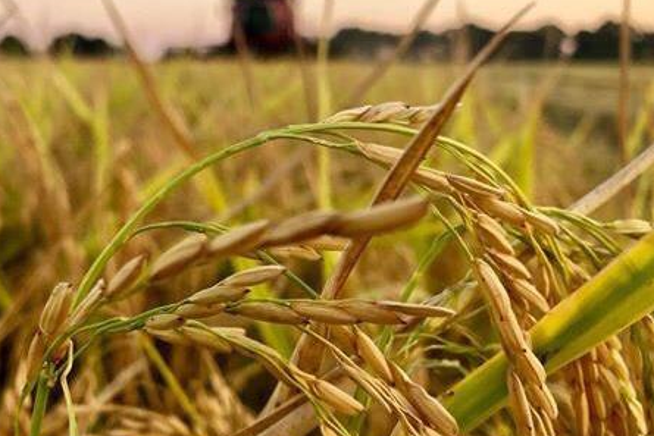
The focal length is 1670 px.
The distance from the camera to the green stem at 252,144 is 19.5 centimeters.
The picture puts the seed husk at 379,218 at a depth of 15.3 centimeters.
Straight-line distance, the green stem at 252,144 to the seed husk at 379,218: 4.4 centimeters.
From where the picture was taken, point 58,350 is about 20.2 centimeters away.
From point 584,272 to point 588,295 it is 0.6 centimeters.
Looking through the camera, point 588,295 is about 21.3 centimeters away.
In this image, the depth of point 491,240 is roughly 19.3 centimeters.
